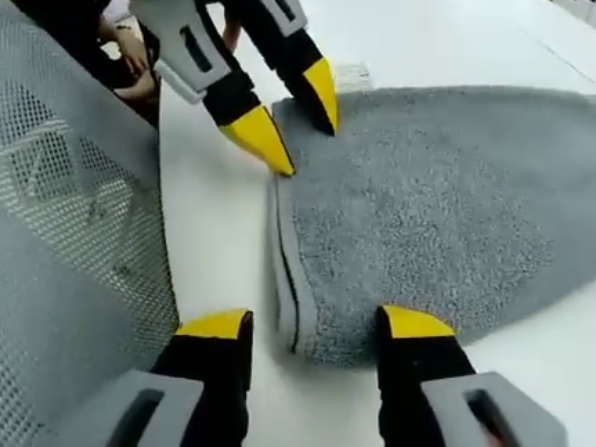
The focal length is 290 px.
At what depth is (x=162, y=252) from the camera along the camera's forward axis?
0.169 metres

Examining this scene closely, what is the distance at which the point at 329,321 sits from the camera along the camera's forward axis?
128 millimetres

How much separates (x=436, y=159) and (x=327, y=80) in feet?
0.280

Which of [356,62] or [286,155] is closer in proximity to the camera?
[286,155]

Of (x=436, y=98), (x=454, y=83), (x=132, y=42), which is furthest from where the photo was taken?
(x=132, y=42)

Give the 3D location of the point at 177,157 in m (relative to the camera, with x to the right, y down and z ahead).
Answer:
(-0.092, -0.048, 0.206)

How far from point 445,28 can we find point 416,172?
11.67 inches

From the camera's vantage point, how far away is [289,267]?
0.143m

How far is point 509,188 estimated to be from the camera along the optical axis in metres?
0.153

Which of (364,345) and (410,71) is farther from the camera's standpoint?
(410,71)

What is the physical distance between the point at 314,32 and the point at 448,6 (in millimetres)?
288

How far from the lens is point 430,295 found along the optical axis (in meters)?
0.131

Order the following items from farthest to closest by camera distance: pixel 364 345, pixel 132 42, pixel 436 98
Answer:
pixel 132 42 → pixel 436 98 → pixel 364 345

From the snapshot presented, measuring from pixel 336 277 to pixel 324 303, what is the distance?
0.015 metres

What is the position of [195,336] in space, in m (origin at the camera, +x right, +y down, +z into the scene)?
(-0.033, 0.038, 0.086)

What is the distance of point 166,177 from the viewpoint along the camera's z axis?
19.6cm

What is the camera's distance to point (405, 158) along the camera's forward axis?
0.170m

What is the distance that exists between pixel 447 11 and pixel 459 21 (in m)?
0.046

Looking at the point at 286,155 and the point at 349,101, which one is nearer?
the point at 286,155

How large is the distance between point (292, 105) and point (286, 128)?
0.019 m

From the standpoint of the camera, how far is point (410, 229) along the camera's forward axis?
0.487 ft

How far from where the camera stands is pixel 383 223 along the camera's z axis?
152mm

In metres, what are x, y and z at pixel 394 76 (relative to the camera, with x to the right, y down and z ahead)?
(0.090, -0.133, 0.235)
